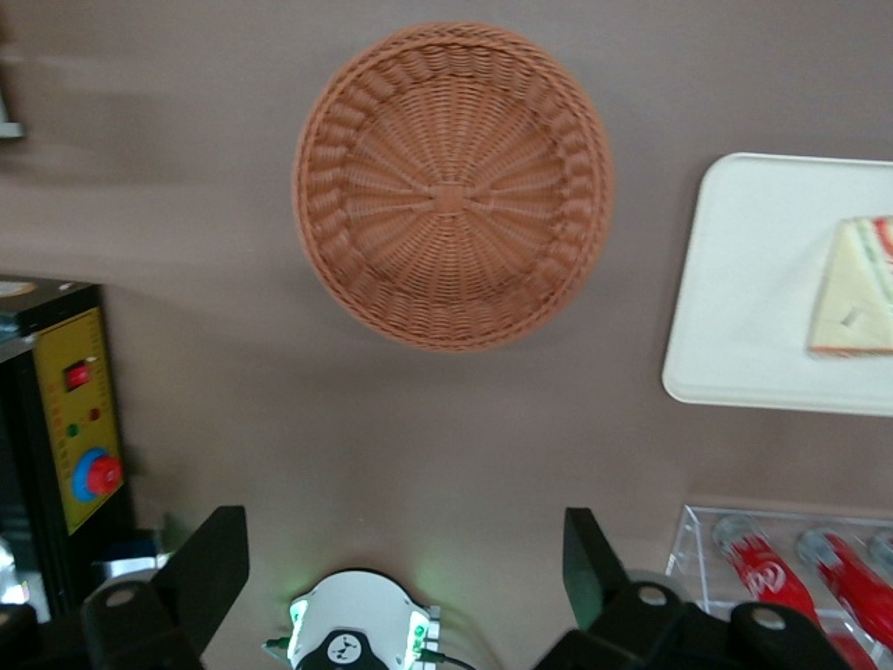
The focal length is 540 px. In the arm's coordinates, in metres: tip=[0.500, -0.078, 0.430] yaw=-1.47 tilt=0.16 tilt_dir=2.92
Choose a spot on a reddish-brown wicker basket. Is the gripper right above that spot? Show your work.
Reddish-brown wicker basket: at (454, 175)
Where the gripper would land: (456, 266)
Error right in the image: about -0.001 m
Error up in the image: about 0.090 m
Image right, in the arm's axes = (cos(yaw), sin(yaw)) = (cos(-1.47), sin(-1.47)) = (0.101, -0.995)
Image up, in the arm's axes = (-sin(yaw), cos(yaw)) = (0.995, 0.101)
Move = error right * image right + error up * image up = -0.001 * (0.101, -0.995) + 0.090 * (0.995, 0.101) = (0.089, 0.010) m
Goal = tip + move = (0.500, -0.078) + (0.089, 0.010) = (0.589, -0.068) m
Distance to move = sqrt(0.089^2 + 0.010^2) = 0.090 m
Lined up (within 0.02 m)? 0.090 >= 0.02, so no
